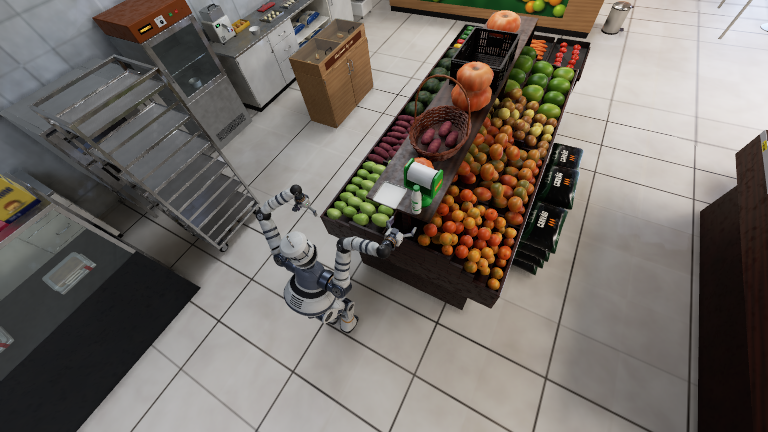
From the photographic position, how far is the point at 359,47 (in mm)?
3845

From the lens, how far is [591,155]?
340.9cm

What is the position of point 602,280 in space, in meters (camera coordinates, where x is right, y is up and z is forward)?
(1.928, -0.569, 2.633)

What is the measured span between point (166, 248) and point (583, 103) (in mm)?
5342

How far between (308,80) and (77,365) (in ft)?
11.036

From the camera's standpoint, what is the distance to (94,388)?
2379 millimetres

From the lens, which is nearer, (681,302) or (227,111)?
(681,302)

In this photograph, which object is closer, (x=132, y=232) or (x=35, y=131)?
(x=35, y=131)

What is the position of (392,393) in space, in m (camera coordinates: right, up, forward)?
(0.066, -1.377, 2.315)

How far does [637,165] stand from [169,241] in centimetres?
522.9

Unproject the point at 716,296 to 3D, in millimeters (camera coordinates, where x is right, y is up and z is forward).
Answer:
(2577, -624, 2313)

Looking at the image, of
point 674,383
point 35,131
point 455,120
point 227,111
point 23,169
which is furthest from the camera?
point 227,111

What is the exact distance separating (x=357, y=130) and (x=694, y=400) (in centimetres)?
403.1

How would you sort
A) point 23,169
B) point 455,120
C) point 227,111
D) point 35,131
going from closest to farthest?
point 455,120
point 35,131
point 23,169
point 227,111

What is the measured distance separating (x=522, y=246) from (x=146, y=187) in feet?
9.685

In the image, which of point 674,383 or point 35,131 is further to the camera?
point 35,131

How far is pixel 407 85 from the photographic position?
4.467 meters

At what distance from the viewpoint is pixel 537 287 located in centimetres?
265.3

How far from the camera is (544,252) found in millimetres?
2390

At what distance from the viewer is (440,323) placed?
8.413 feet

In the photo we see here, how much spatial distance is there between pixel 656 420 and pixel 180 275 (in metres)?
3.971

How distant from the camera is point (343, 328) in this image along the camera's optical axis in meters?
2.491

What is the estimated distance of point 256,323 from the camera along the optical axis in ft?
8.911
